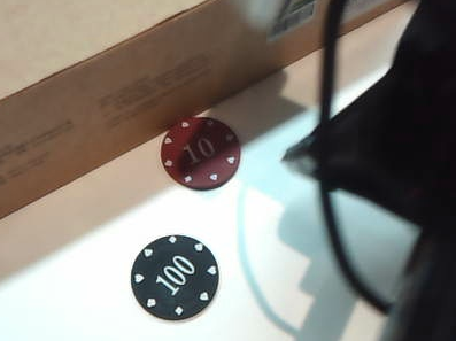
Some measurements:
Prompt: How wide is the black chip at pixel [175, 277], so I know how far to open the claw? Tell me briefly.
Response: Looks like 3.8 centimeters.

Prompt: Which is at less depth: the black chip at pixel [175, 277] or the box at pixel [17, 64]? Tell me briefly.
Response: The box is closer.

